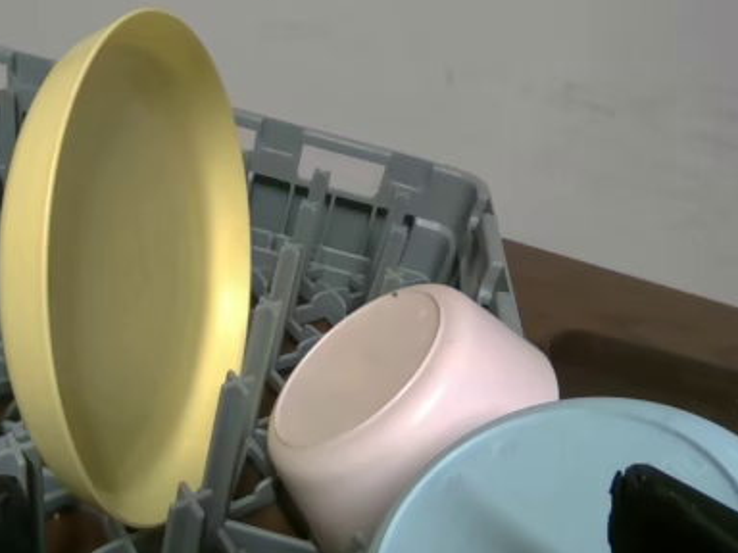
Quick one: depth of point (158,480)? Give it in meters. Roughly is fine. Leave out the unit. 0.24
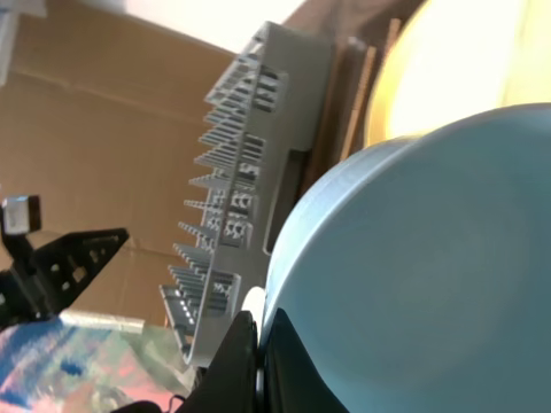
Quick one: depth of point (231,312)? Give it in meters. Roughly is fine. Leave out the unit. 0.49
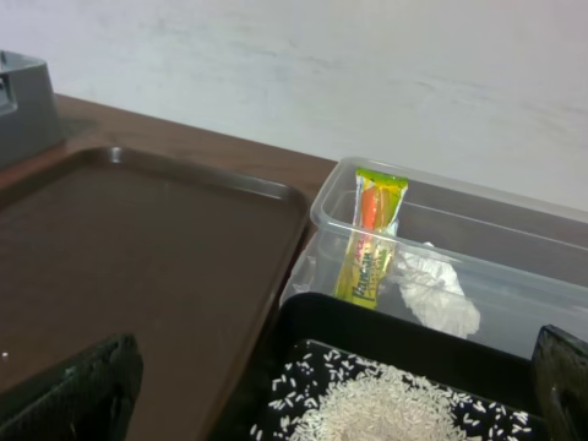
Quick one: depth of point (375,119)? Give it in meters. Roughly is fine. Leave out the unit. 0.56
